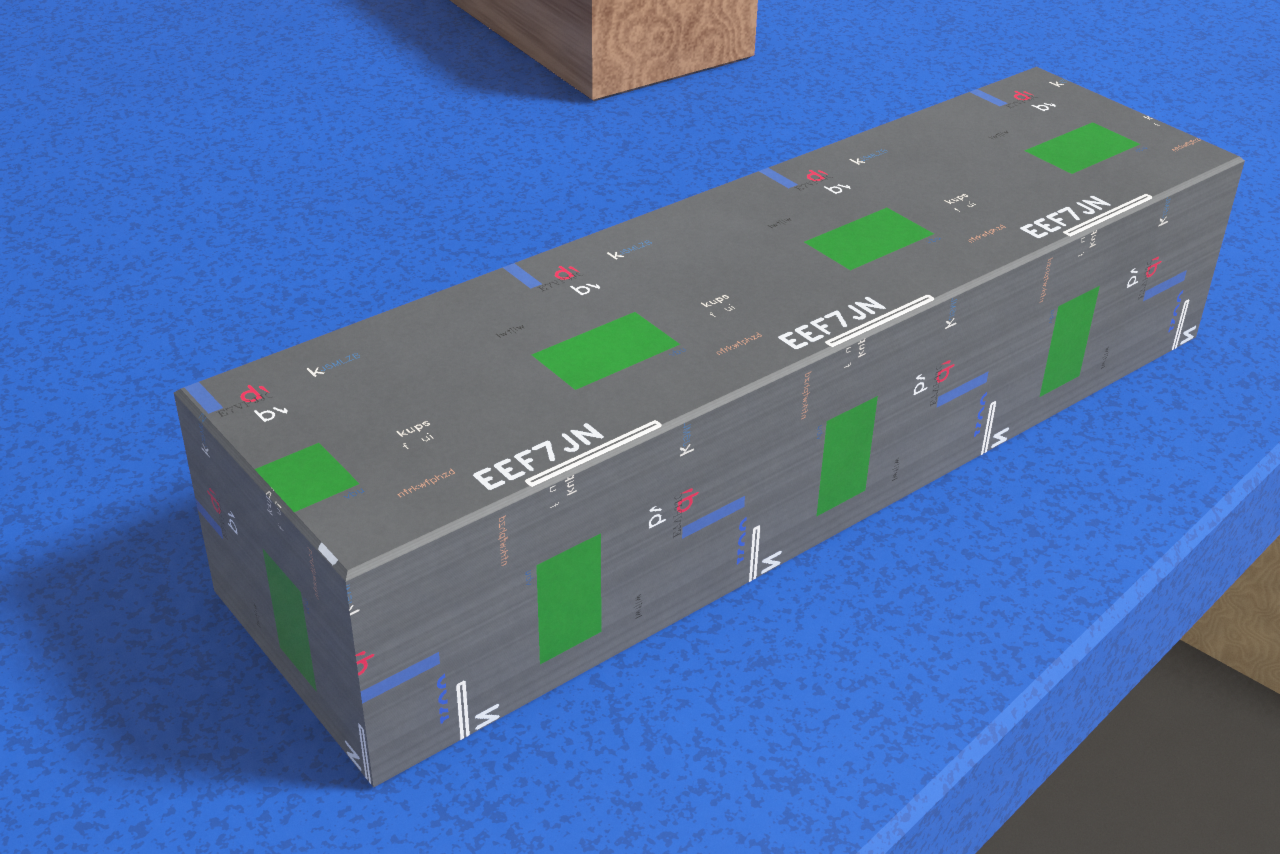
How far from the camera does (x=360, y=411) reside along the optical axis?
0.700 ft

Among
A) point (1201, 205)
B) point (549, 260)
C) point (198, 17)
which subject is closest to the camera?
point (549, 260)

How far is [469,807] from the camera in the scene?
0.21 meters

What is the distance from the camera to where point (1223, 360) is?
0.969 ft

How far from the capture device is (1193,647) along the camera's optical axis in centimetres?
129.9

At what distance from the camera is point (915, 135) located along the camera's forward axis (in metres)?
0.28

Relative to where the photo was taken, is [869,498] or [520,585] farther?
[869,498]

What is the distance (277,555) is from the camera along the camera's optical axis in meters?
0.21

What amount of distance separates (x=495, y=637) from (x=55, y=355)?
0.418ft

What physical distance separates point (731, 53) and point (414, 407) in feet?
0.69

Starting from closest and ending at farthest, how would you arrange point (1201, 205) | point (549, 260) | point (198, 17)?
point (549, 260) → point (1201, 205) → point (198, 17)

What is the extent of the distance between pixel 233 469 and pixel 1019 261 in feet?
0.41

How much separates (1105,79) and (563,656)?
0.25 meters

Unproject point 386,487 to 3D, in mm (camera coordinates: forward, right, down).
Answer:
(200, -33, 8)

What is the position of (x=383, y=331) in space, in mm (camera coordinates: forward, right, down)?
(229, -38, -14)

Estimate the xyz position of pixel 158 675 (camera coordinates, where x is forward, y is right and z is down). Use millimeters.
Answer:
(227, -70, 36)

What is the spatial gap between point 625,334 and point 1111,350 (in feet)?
0.33

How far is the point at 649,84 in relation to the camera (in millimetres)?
386

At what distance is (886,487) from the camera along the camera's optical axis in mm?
256

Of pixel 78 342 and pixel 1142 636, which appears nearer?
pixel 1142 636

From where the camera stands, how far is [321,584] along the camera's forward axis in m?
0.20
